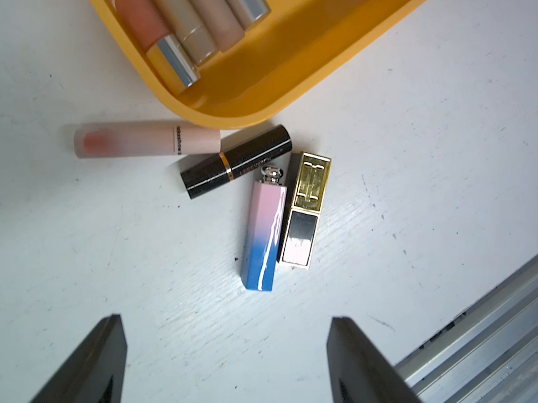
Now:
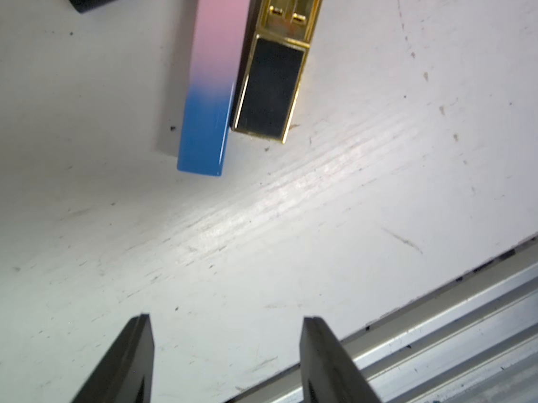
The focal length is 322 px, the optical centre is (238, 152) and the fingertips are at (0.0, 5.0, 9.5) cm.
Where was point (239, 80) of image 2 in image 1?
[282, 234]
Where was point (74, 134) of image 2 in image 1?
[176, 267]
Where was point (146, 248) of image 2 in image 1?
[217, 342]
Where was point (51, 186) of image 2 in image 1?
[158, 303]
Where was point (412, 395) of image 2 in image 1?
out of view
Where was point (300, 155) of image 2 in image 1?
[314, 270]
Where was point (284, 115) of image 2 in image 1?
[306, 251]
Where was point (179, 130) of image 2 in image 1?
[240, 260]
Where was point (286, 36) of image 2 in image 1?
[307, 208]
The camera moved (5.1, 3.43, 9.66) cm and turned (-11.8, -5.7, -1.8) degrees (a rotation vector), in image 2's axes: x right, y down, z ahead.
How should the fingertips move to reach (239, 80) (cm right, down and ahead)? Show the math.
Same point in image 1: (282, 234)
Lens distortion: small, but non-square pixels can throw off triangulation
Depth by eye ≈ 12.8 cm
Right of the camera ≈ 0.1 cm
Down from the camera ≈ -2.7 cm
Offset = (right, down, depth) - fingertips = (0.1, -2.7, 12.8) - (0.0, 5.0, 9.5) = (0.1, -7.7, 3.3) cm
If I closed now, would that point be between the fingertips? no
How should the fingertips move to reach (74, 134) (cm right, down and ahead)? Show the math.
Same point in image 1: (176, 267)
Lens distortion: small
With the camera's turn undone = (176, 267) rotated by (11.8, 5.7, 1.8) degrees = (209, 194)
Disparity in x = 209 - 74 = 135 px
Pixels from centre = 209 - 238 = -29 px
Depth = (focal length × move right - pixels from centre × move ahead) / disparity = (322 × 5.1 - (-29) × 9.66) / 135 = (1642.2 - (-280.14)) / 135 = 1922.34 / 135 = 14.2 cm
Right of the camera = (x - centre x) × depth / focal length = (74 - 238) × 14.2 / 322 = -7.2 cm
Down from the camera = (y - centre y) × depth / focal length = (134 - 152) × 14.2 / 322 = -0.8 cm
Offset = (right, down, depth) - fingertips = (-7.2, -0.8, 14.2) - (0.0, 5.0, 9.5) = (-7.2, -5.8, 4.7) cm
If I closed now, would that point be between the fingertips? no
